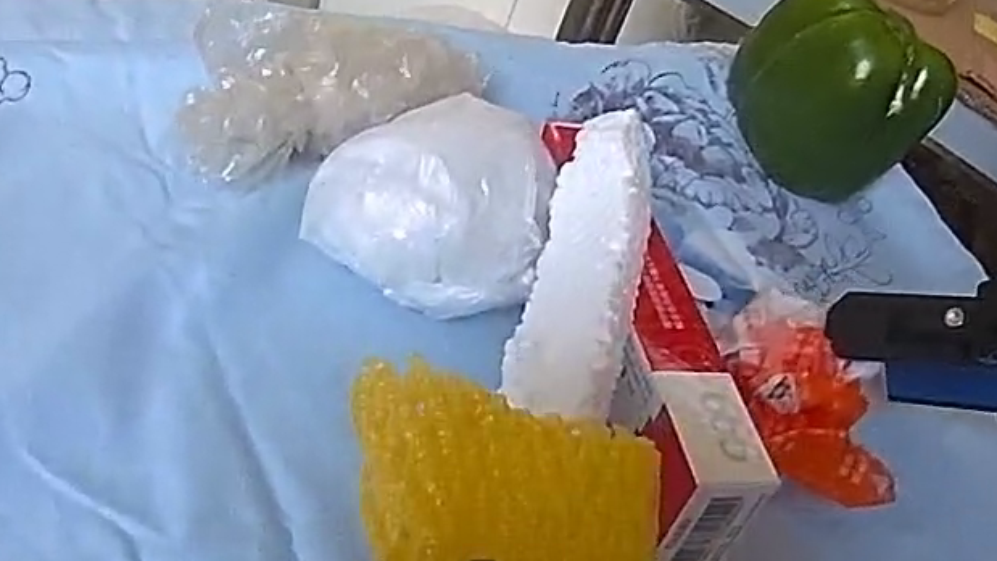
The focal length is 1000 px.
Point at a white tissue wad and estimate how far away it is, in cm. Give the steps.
Position in the image: (432, 203)
Edge pixels: (328, 157), (544, 242)
Apparent size = sqrt((544 - 328)^2 + (242 - 157)^2) = 232 px
True size: about 6.0 cm
Depth = focal length * true size / apparent size = 1000 * 6.0 / 232 = 25.9 cm
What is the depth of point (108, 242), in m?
0.264
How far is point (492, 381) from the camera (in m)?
0.272
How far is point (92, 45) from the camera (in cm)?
31.1
